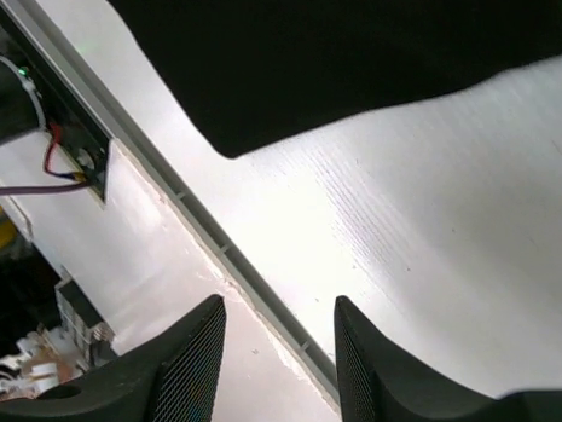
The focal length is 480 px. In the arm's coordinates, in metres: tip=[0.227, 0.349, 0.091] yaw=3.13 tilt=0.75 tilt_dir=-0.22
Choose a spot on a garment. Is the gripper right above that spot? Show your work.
Garment: pixel (271, 45)
Where the gripper would land: (414, 196)
Offset right in the picture ~ -0.071 m
Offset up in the picture ~ 0.046 m
Picture right, in the arm's axes = (cos(yaw), sin(yaw)) = (cos(3.13), sin(3.13)) = (-1.000, 0.012)
Picture up, in the arm's axes = (-sin(yaw), cos(yaw)) = (-0.012, -1.000)
Move = offset right * picture right + offset up * picture up = -0.071 * (-1.000, 0.012) + 0.046 * (-0.012, -1.000) = (0.070, -0.047) m
New position = tip + move = (0.227, 0.349) + (0.070, -0.047) = (0.297, 0.302) m
Distance to move = sqrt(0.070**2 + (-0.047)**2) = 0.084 m
Lined up (within 0.02 m)? 0.084 >= 0.02, so no
